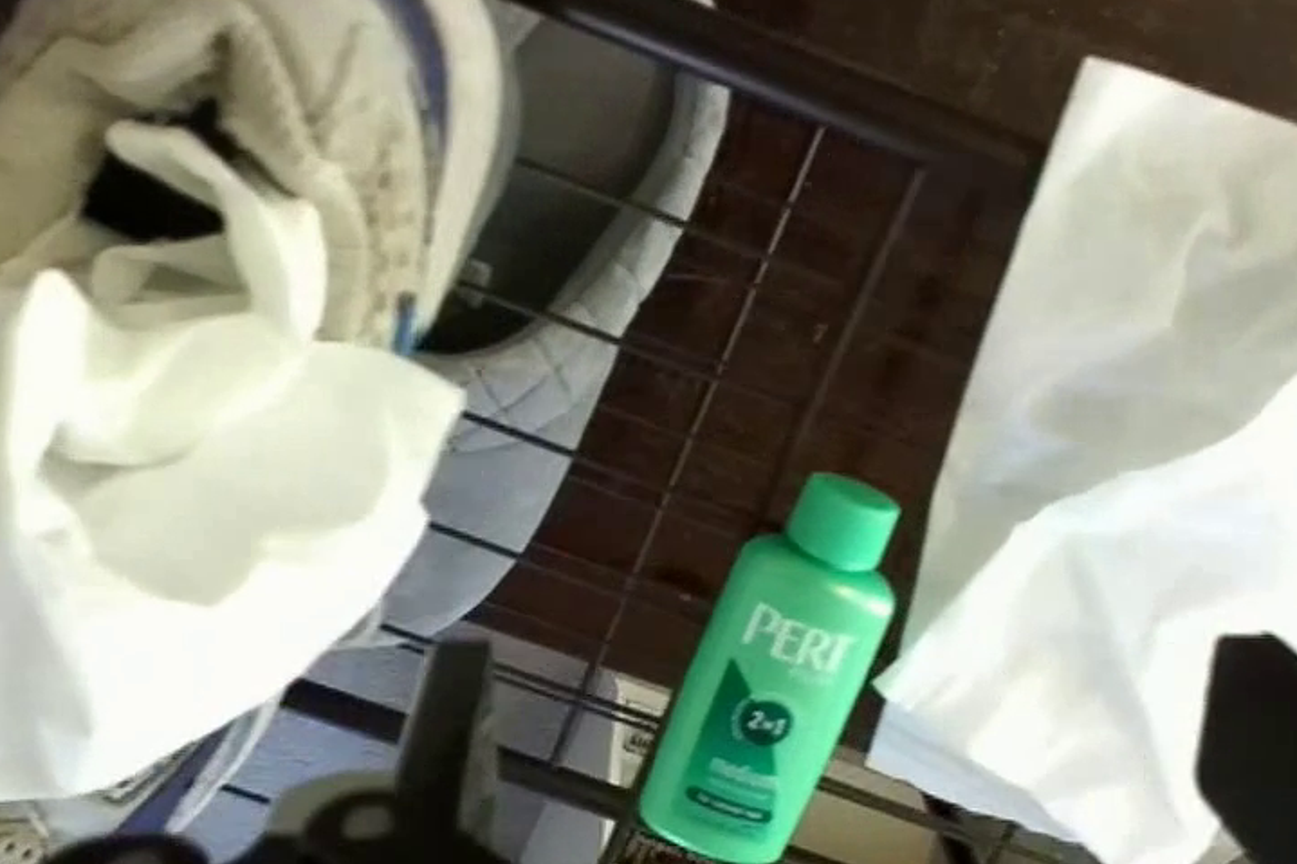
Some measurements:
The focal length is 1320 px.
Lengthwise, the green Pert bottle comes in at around 99mm.
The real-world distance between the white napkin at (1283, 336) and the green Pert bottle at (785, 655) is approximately 127mm.
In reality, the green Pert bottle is 39mm wide.
